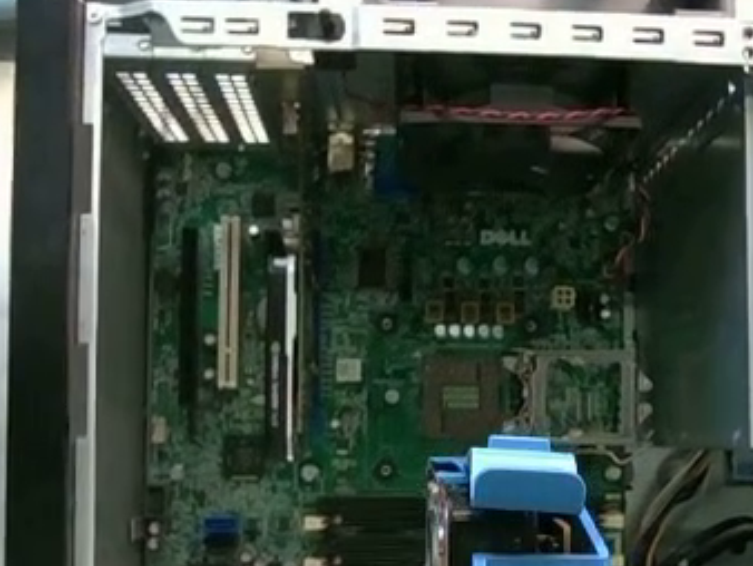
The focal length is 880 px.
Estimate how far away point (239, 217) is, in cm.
44.5
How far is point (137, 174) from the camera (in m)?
0.426
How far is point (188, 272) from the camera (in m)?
0.439
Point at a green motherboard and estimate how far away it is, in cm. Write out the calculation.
Location: (350, 328)
Edge pixels: (150, 375), (638, 385)
Span in pixels = sqrt((638 - 150)^2 + (385 - 375)^2) = 488 px
Physical span ≈ 24.4 cm
Distance = focal length * physical span / span in pixels = 880 * 24.4 / 488 = 44.0 cm
